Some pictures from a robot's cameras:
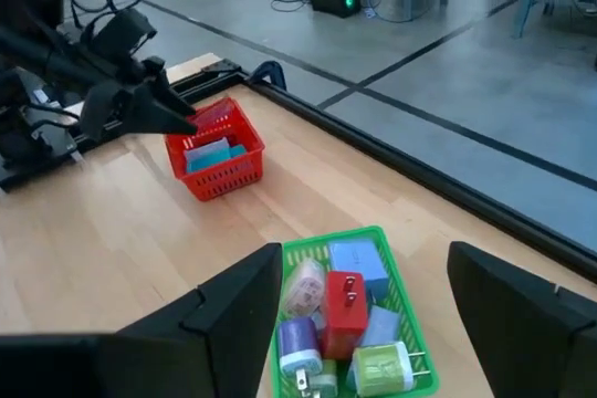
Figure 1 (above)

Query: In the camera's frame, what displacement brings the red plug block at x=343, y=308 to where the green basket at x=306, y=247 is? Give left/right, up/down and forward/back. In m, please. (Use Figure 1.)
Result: left by 0.033, up by 0.031, forward by 0.083
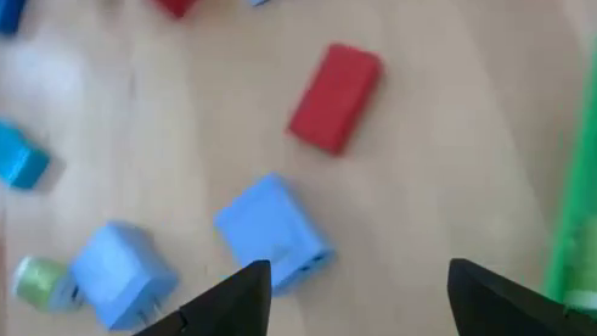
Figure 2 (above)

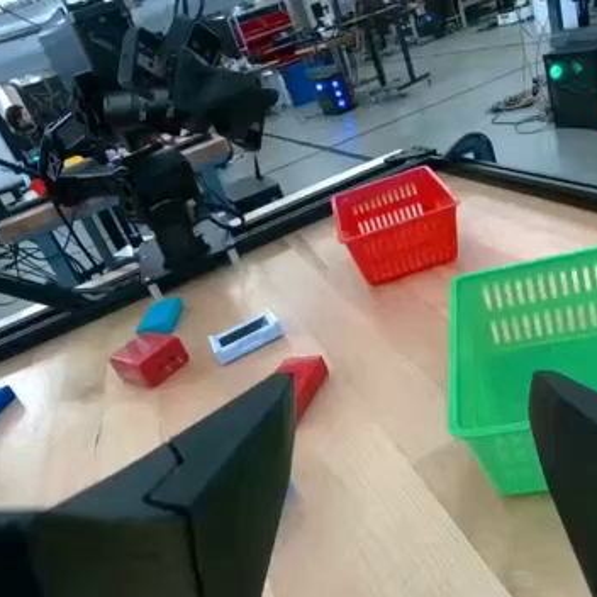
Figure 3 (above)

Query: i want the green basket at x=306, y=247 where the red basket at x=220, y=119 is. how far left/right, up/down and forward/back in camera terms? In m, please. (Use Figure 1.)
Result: left by 0.148, up by 0.165, forward by 0.207
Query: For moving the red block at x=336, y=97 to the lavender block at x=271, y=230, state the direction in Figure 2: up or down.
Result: down
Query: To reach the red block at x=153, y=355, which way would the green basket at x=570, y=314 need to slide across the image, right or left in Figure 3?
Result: left
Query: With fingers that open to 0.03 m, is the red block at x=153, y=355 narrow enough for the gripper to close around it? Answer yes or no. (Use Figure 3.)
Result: No
